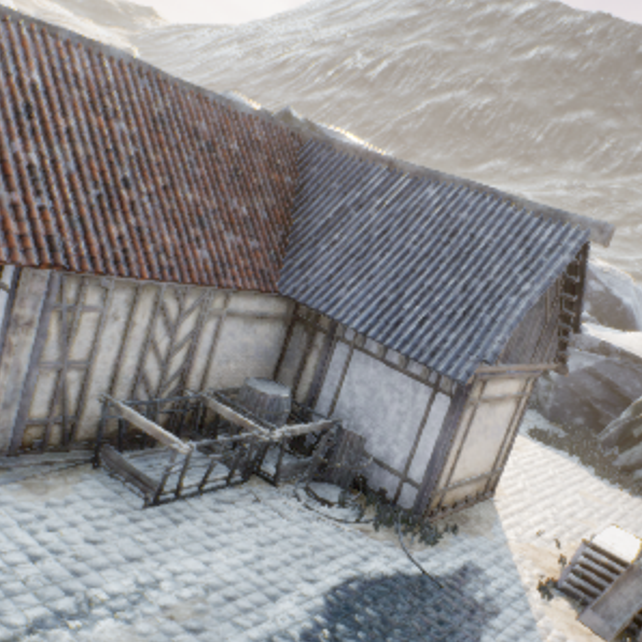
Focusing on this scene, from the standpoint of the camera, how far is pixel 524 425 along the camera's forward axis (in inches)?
819

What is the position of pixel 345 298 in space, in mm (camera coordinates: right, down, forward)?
(527, -391, 12633)

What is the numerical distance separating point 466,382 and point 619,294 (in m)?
24.4

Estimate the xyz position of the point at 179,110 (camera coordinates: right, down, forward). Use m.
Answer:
(-2.44, -3.82, 13.54)

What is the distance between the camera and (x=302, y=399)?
1402 cm

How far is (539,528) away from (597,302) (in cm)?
2153

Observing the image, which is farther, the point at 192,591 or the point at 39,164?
the point at 39,164

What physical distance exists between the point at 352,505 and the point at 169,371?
154 inches

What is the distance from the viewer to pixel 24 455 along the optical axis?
35.6ft

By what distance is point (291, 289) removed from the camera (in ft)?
43.2

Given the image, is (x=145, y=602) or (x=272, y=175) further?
(x=272, y=175)

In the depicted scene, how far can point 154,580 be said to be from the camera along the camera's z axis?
29.0ft

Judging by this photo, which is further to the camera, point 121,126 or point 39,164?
point 121,126

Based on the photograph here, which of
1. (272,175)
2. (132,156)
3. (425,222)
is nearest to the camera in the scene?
(132,156)

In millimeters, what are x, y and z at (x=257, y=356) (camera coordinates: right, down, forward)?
(-1122, 714, 13761)

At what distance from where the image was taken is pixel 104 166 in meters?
11.5

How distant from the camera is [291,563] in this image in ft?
32.7

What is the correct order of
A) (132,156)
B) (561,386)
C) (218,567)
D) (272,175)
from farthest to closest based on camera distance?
(561,386), (272,175), (132,156), (218,567)

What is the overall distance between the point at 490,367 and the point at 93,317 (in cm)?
636

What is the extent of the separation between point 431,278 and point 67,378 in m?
6.03

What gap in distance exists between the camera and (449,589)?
33.8 feet

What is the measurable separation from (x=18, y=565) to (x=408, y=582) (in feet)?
16.8

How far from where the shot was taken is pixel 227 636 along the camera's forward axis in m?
8.14
